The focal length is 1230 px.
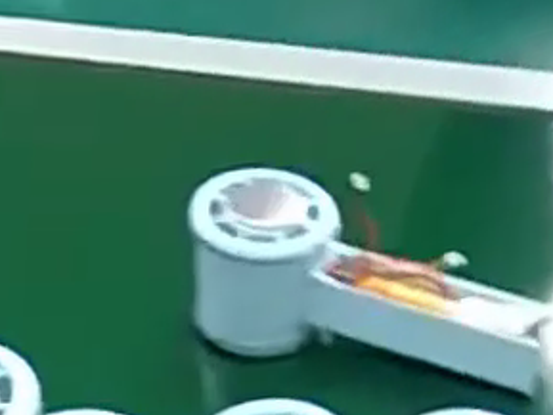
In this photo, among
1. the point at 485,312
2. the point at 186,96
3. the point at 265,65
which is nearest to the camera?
the point at 485,312

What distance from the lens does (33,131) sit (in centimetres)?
101.2

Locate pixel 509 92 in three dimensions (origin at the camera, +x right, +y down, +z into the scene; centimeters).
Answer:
(12.7, -6.3, 67.3)

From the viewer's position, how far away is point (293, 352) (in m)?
0.513

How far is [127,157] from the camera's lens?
102.6cm

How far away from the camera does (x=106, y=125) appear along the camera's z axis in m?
0.998

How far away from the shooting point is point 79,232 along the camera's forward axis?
1099 millimetres

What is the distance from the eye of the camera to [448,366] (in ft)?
1.615

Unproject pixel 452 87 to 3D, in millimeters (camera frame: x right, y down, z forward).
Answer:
(96, -66, 673)

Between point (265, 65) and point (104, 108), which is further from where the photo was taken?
point (104, 108)

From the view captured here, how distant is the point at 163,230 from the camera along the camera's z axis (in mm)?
1094

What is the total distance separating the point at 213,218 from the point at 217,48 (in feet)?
0.848

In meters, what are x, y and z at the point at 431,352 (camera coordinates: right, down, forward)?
(0.062, 0.058, 0.492)

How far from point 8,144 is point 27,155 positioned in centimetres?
1.8

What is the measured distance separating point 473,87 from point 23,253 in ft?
1.881

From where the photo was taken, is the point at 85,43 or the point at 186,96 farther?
the point at 186,96

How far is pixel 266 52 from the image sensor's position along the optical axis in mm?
722

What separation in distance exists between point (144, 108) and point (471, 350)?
0.529 meters

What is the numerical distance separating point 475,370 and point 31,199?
66.2 centimetres

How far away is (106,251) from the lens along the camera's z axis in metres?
1.115

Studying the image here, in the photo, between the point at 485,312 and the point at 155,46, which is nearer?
the point at 485,312

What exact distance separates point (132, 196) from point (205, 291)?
22.68 inches

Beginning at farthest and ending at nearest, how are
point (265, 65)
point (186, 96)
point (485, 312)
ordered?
point (186, 96)
point (265, 65)
point (485, 312)
